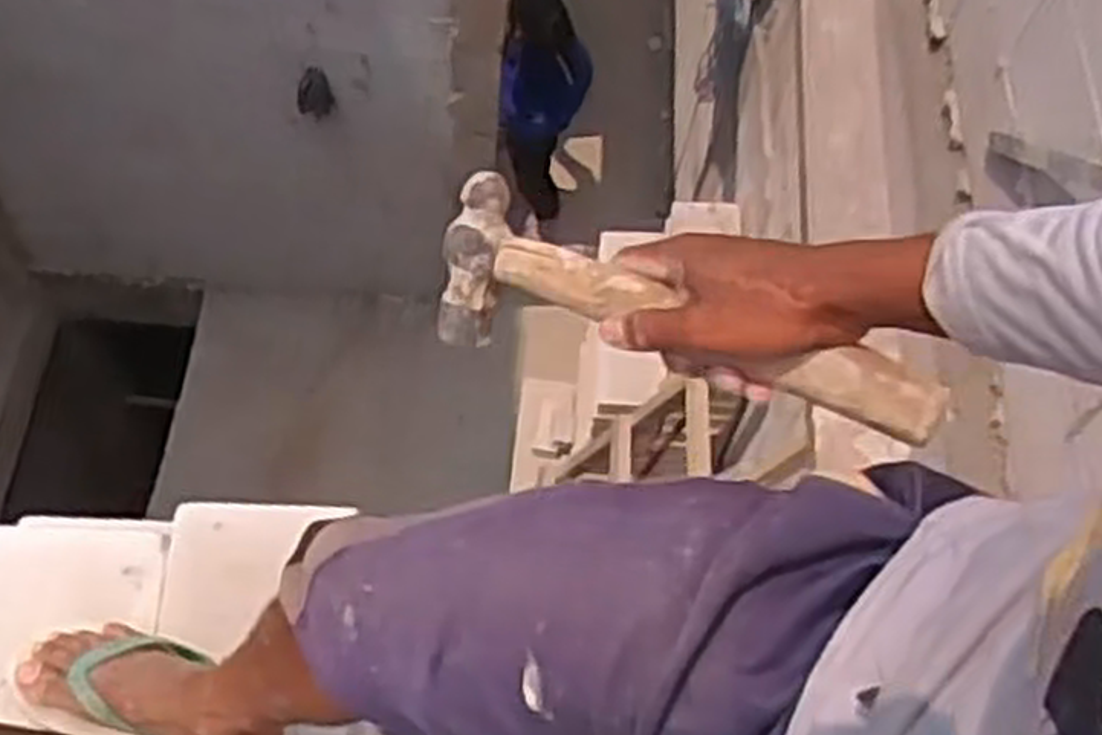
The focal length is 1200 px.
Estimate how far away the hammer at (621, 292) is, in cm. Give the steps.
Opposite edges: (449, 224), (924, 444)
Actual size across the line of sight ≈ 29.4 cm
Apparent size = sqrt((924 - 449)^2 + (444 - 224)^2) = 523 px
Depth = focal length * actual size / apparent size = 1200 * 29.4 / 523 = 67.5 cm
